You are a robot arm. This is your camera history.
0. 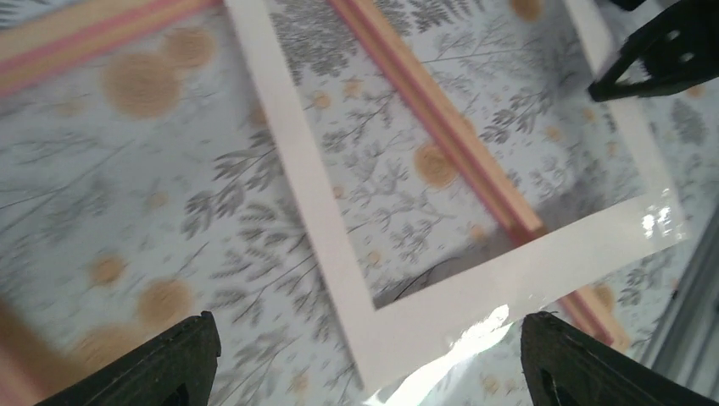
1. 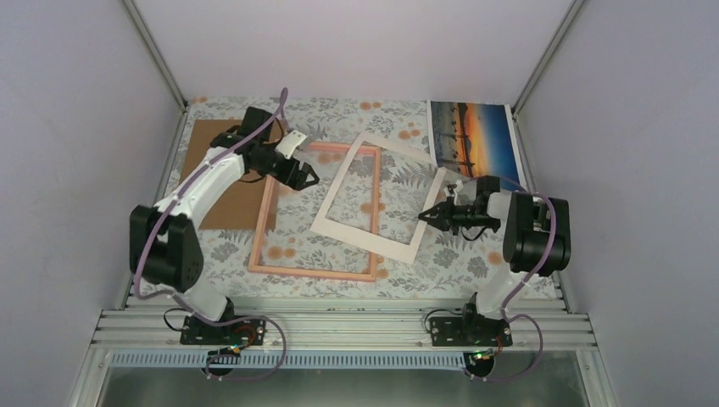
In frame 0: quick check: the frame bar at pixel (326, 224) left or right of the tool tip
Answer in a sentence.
Aligning the TCP with the frame bar at pixel (326, 224) requires a shift to the left.
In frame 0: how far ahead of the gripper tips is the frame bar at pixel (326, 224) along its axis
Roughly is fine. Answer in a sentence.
For the fingertips to be even with the frame bar at pixel (326, 224), the arm must advance 148 millimetres.
